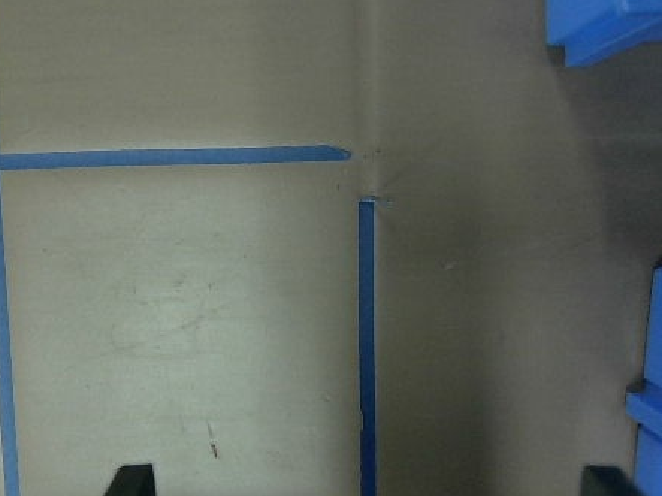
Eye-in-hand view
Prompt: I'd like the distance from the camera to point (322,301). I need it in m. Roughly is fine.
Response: 0.44

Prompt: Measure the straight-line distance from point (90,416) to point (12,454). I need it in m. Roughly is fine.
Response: 0.06

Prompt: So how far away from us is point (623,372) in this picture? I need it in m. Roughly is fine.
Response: 0.45

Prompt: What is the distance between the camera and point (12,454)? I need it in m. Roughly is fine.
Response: 0.45

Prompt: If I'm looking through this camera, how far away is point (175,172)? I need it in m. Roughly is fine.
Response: 0.43

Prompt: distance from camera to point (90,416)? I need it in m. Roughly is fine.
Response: 0.45

